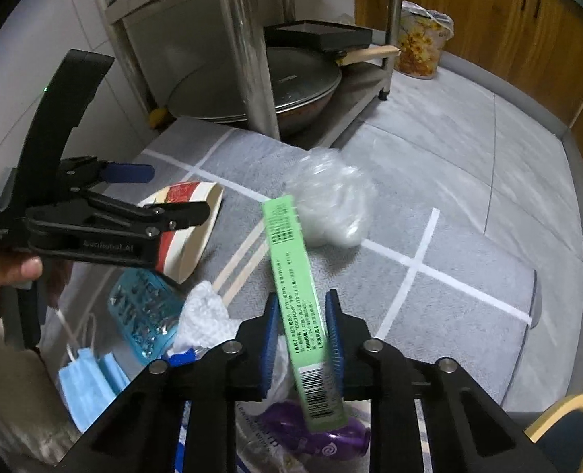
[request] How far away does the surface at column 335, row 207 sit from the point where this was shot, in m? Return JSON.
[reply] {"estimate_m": 0.167}
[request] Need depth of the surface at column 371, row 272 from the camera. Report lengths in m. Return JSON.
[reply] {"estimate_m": 0.188}
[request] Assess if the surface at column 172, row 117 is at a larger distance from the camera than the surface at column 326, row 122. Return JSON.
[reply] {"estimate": false}
